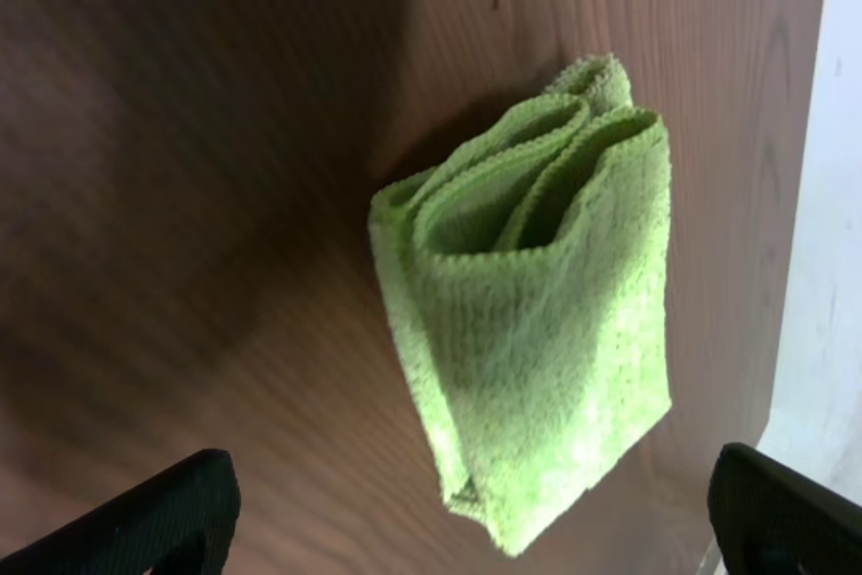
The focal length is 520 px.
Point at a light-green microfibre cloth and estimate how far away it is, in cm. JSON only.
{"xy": [521, 232], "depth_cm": 12.5}
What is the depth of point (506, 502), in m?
0.156
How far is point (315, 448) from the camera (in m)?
0.159
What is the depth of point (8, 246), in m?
0.091
